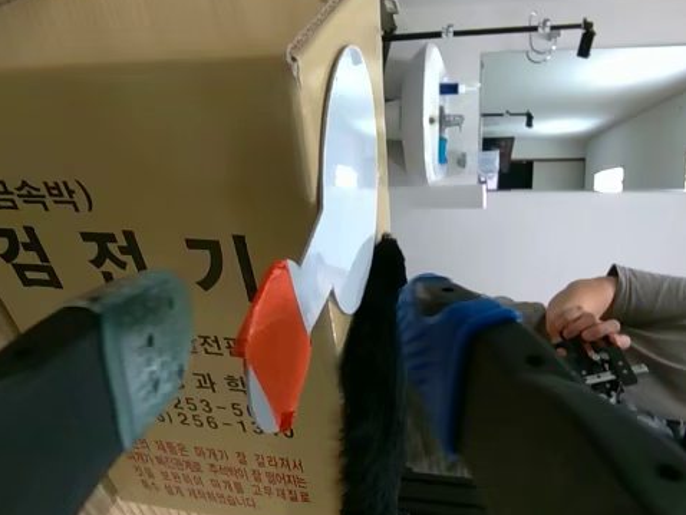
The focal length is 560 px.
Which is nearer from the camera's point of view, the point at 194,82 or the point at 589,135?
the point at 194,82

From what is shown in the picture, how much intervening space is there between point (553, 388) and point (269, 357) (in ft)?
0.155

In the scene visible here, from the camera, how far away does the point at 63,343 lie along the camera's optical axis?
0.095m

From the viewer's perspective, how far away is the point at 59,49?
119 mm

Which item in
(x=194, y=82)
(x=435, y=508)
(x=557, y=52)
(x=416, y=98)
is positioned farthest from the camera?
(x=557, y=52)

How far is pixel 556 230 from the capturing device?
2.348 m

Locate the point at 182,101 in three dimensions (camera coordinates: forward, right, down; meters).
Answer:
(0.110, -0.031, -0.030)

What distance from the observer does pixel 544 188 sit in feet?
7.997

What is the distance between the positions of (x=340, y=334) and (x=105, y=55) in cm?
8.4

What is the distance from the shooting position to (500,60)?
2404 millimetres

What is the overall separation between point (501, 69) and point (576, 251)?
0.840 m

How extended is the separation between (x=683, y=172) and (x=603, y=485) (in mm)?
2600

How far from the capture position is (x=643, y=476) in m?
0.072

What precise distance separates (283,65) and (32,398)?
70 millimetres

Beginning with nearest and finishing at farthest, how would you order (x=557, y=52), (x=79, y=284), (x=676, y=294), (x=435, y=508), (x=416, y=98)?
(x=79, y=284), (x=435, y=508), (x=676, y=294), (x=416, y=98), (x=557, y=52)

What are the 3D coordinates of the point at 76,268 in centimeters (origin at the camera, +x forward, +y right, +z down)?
(14.5, -6.9, 0.3)

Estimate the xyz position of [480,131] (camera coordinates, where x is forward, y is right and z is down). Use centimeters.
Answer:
(244.9, 59.5, -54.8)

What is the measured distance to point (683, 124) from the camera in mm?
2257

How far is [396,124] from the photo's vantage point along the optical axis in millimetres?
2204

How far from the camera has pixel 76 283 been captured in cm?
14.8

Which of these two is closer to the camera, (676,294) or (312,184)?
(312,184)

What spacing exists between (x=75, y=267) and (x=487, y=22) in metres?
2.501

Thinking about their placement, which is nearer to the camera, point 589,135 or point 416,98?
point 416,98
